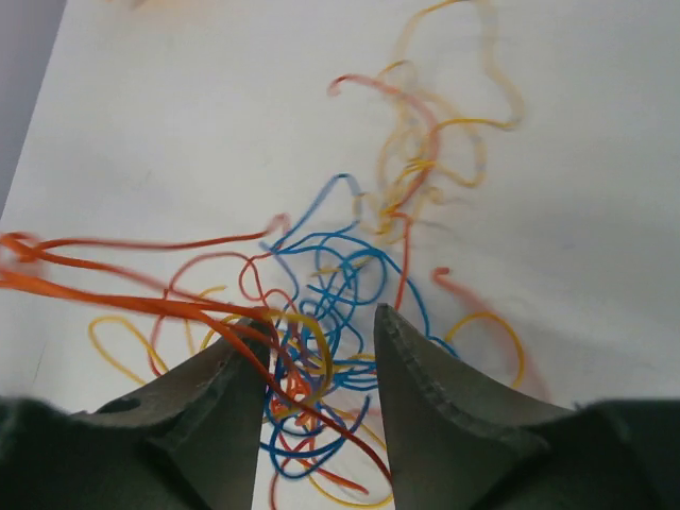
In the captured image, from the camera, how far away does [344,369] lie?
0.787 ft

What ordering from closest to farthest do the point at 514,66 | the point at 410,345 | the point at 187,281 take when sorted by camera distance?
1. the point at 410,345
2. the point at 514,66
3. the point at 187,281

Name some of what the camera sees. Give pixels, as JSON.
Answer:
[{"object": "taut orange strand", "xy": [67, 284]}]

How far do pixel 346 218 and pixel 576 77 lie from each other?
0.13 meters

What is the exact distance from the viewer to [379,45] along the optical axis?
26.3cm

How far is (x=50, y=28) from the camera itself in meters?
0.57

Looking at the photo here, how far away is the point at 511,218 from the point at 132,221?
306mm

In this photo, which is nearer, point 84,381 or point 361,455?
point 361,455

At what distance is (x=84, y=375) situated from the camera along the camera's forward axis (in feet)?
1.26

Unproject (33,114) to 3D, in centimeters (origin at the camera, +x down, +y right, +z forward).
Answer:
(-17.5, -38.1, 55.5)

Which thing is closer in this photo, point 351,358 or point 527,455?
point 527,455

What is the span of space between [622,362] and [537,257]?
2.00 inches

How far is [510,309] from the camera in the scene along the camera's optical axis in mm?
199

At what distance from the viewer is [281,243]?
0.28m

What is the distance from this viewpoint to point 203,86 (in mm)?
354

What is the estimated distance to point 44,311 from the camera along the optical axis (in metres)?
0.45

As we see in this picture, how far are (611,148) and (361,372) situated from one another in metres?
0.15

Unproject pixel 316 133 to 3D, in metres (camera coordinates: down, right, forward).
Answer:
(-0.074, -0.015, 0.279)
